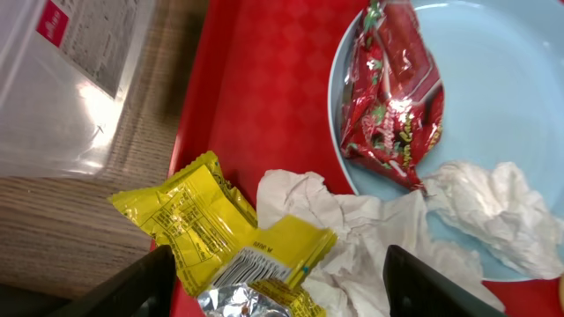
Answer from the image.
- side-to-side offset of the yellow wrapper seen at (192, 212) from fingertips
- The TCP must translate sideways to align with the yellow wrapper seen at (192, 212), by 1.7in to the left.
- Which way should the end effector shift to line up with the white tissue seen at (485, 202), left or right?
- To reach the white tissue seen at (485, 202), the hand has to go right.
